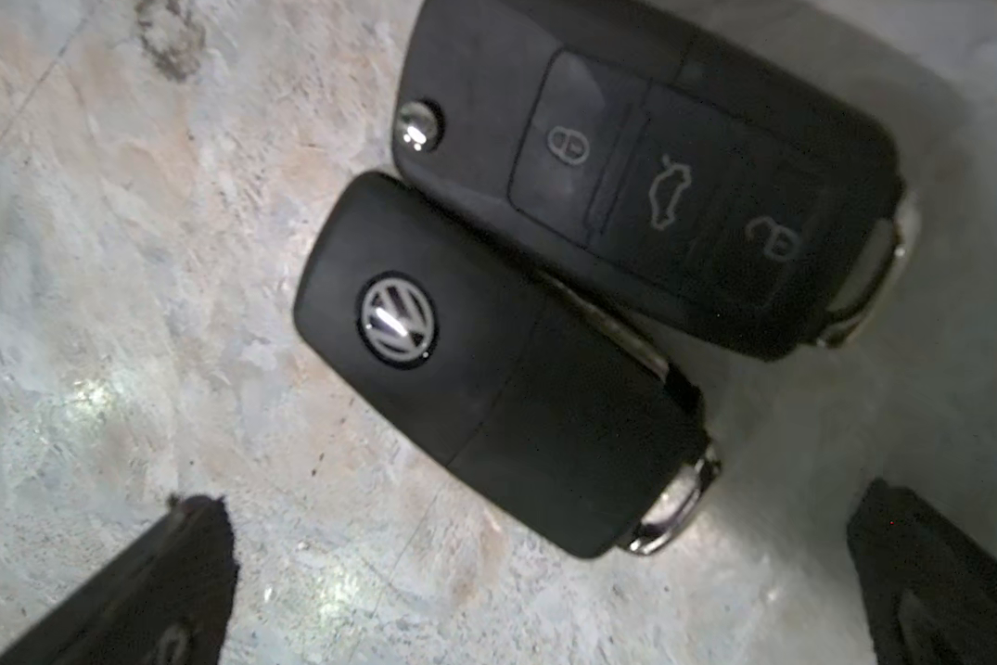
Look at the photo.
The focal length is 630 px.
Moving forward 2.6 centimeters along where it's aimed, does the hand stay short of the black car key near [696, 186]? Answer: no
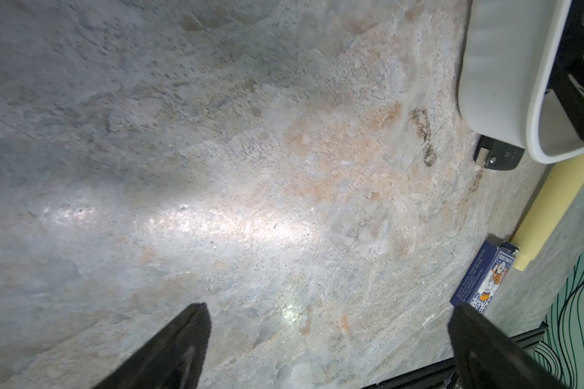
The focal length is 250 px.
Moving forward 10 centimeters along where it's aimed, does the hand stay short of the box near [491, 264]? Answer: yes
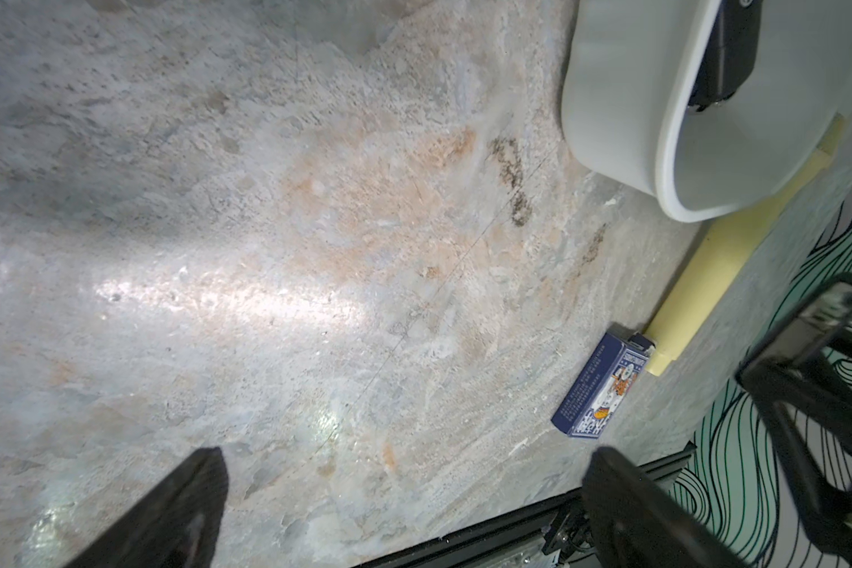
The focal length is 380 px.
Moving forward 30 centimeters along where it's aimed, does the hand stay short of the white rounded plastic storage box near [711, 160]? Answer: no
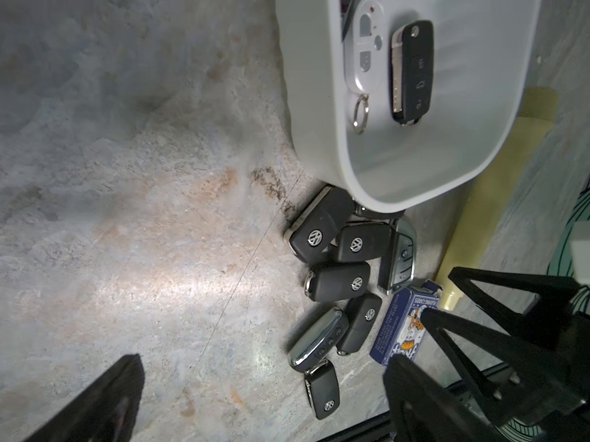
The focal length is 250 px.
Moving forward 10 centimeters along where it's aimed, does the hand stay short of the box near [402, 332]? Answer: yes
